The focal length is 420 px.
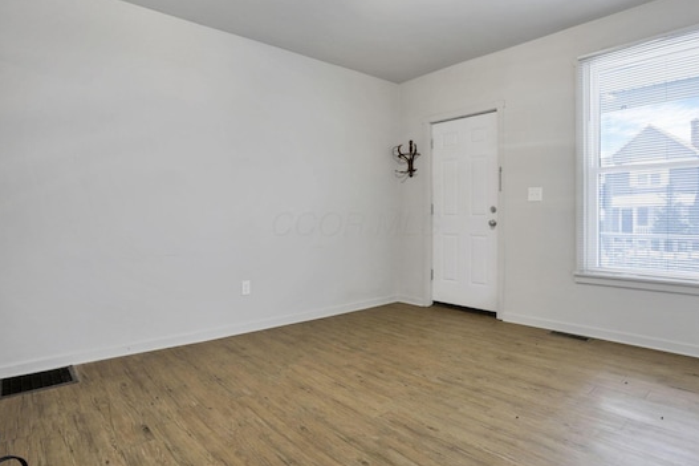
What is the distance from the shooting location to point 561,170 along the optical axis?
3.62 metres

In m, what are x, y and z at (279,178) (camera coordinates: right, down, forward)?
(-0.66, -0.51, 3.95)

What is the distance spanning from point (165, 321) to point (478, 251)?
9.75ft

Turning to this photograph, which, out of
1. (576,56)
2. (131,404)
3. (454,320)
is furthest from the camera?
(454,320)

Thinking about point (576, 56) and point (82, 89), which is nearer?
point (82, 89)

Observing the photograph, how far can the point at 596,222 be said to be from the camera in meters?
3.47

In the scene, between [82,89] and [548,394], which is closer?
[548,394]

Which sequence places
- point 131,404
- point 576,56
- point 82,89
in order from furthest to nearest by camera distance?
1. point 576,56
2. point 82,89
3. point 131,404

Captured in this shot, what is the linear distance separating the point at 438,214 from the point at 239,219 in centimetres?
219

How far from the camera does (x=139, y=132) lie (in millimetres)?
3152

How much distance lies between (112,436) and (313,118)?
313 centimetres

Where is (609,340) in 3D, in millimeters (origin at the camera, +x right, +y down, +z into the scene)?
(2075, 855, 3355)

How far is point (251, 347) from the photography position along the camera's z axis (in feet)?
10.9

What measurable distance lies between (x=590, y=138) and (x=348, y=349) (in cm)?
263

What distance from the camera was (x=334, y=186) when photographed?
4.41 metres

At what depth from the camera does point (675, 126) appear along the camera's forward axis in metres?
3.03

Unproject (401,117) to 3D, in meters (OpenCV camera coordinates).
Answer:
(0.62, -1.39, 5.02)

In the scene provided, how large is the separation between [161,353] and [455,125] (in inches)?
138

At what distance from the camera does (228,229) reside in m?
3.63

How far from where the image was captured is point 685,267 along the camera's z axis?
3.02 metres

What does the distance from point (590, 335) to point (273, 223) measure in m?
2.88

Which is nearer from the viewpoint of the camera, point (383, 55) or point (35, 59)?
point (35, 59)

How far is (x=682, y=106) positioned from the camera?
299 centimetres
